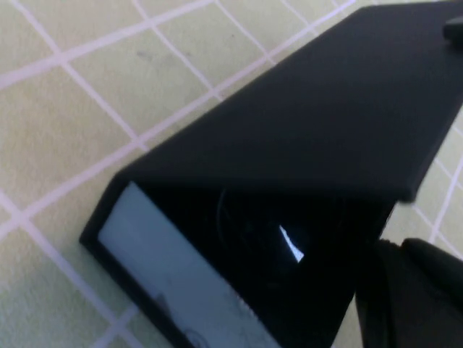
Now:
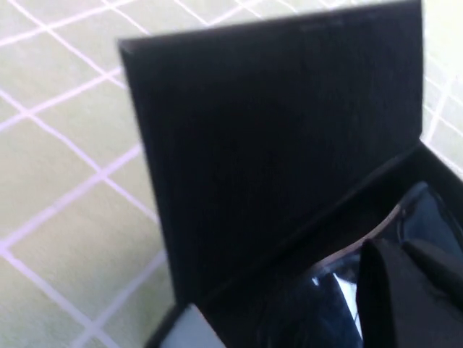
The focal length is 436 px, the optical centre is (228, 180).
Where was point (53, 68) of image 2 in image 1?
out of view
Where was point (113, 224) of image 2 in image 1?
[64, 115]
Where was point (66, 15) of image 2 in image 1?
out of view
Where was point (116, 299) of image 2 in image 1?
[56, 192]
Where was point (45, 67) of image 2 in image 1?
out of view
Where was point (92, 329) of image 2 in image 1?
[22, 218]
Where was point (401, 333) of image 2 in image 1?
on the gripper
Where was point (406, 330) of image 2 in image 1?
on the gripper
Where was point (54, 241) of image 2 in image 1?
out of view
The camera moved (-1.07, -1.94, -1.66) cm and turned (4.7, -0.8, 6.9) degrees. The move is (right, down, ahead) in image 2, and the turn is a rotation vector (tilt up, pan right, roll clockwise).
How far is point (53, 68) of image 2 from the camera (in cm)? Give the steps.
In image 1: out of view, so can't triangulate
Depth ≈ 20.1 cm
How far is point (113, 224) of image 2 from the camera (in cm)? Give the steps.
In image 1: (64, 115)
Lens distortion: small
Corrected for the turn = (64, 115) rotated by (-4.7, 0.8, -6.9) degrees = (68, 171)
Parallax in y = 171 − 224 = -53 px
Pixels from centre = 171 − 180 = -9 px
Depth = (focal length × move down − pixels from centre × move ahead) ÷ parallax = (436 × (-1.94) − (-9) × (-1.66)) ÷ (-53) = (-845.84 − 14.94) ÷ (-53) = -860.78 ÷ (-53) = 16.2 cm
